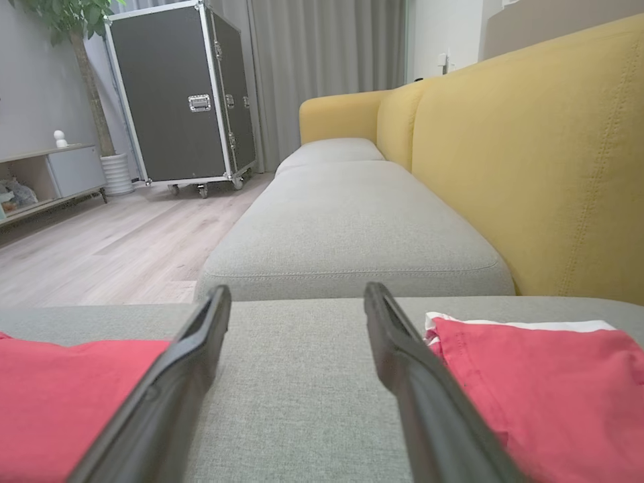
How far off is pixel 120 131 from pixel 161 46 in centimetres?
147.8

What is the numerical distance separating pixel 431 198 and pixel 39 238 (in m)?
2.335

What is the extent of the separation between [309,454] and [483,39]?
1815 millimetres

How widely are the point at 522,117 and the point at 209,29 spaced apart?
7.614 feet

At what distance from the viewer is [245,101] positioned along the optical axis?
10.075ft

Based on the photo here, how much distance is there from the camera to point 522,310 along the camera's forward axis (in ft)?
1.222

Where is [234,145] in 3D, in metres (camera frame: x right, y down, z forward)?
(-0.708, -0.775, 2.677)

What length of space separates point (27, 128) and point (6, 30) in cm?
69.0

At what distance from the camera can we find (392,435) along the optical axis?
20.9 centimetres

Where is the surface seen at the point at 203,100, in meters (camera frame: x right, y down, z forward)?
(-0.847, -1.004, 2.367)

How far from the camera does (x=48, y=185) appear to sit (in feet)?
7.235

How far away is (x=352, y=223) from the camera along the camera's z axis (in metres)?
0.676

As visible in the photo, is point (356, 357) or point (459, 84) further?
point (459, 84)

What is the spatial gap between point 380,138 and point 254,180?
1316mm

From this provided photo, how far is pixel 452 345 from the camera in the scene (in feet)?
0.791

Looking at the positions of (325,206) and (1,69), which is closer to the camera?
(325,206)

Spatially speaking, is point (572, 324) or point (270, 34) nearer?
point (572, 324)

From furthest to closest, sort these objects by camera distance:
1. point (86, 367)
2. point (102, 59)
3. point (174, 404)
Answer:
1. point (102, 59)
2. point (86, 367)
3. point (174, 404)

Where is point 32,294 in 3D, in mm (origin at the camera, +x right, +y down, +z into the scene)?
(-1192, 215, 1229)

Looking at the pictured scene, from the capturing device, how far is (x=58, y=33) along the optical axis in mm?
2660

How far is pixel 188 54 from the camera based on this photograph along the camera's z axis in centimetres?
226.5

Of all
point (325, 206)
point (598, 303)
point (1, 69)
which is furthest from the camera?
point (1, 69)

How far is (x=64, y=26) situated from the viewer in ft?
8.399
